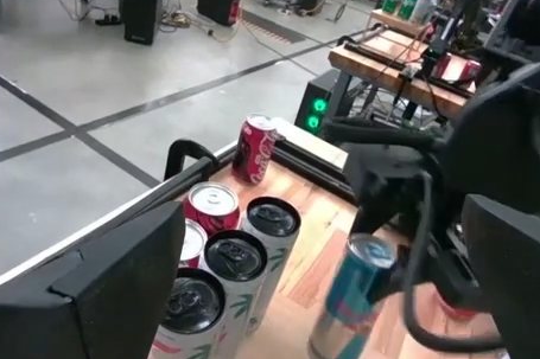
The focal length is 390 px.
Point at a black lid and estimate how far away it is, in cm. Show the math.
Pixel: (197, 295)
Edges: (185, 333), (207, 272)
Span in pixels = √((207 − 185)² + (333 − 272)²) = 65 px
Real span ≈ 4.6 cm
Depth = focal length × real span ÷ span in pixels = 390 × 4.6 ÷ 65 = 27.6 cm
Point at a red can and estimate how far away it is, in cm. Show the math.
Pixel: (258, 136)
Edges: (244, 180), (264, 116)
Span in pixels = √((264 − 244)² + (180 − 116)²) = 67 px
Real span ≈ 12.5 cm
Depth = focal length × real span ÷ span in pixels = 390 × 12.5 ÷ 67 = 72.8 cm
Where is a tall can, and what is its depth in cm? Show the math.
Pixel: (348, 316)
Edges: (329, 293), (378, 312)
Span in pixels = √((378 − 329)² + (312 − 293)²) = 53 px
Real span ≈ 4.6 cm
Depth = focal length × real span ÷ span in pixels = 390 × 4.6 ÷ 53 = 33.8 cm
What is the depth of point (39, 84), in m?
2.508
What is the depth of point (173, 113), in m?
2.654
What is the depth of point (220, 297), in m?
0.281
